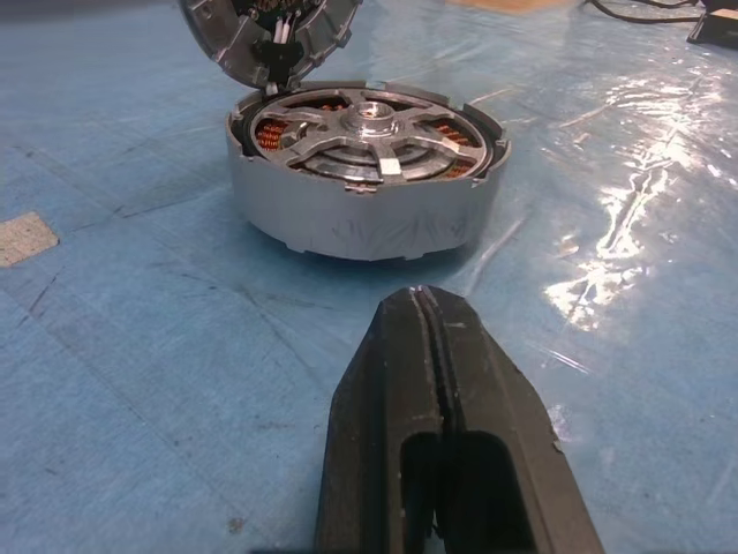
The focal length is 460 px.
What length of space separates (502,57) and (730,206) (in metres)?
0.247

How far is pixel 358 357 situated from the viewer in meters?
0.081

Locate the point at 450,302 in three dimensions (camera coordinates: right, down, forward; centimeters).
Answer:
(1.5, 0.4, 8.5)

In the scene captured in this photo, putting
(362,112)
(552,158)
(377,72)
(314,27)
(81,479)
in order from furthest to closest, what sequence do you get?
(377,72)
(552,158)
(314,27)
(362,112)
(81,479)

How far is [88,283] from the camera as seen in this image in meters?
0.130

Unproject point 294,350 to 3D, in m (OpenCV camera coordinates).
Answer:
(-0.020, 0.019, 0.118)

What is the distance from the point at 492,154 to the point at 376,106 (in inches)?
1.62

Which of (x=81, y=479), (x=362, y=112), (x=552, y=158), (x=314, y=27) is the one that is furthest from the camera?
(x=552, y=158)

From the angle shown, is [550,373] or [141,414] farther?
[550,373]

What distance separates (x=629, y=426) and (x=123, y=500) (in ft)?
0.369

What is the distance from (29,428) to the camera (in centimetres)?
9.5

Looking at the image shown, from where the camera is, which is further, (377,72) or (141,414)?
(377,72)

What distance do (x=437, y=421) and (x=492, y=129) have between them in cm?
12.5

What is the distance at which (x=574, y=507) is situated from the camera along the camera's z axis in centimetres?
5.4

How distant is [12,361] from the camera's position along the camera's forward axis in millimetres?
108

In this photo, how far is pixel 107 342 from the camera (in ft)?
0.376

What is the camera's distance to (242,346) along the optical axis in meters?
0.117

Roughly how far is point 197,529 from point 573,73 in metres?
0.409

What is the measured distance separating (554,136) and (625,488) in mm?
207

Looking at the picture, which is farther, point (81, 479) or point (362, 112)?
point (362, 112)

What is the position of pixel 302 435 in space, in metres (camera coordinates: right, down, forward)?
(-0.015, 0.034, 0.099)

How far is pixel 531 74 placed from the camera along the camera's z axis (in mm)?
353

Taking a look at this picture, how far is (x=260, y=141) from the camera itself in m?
0.139
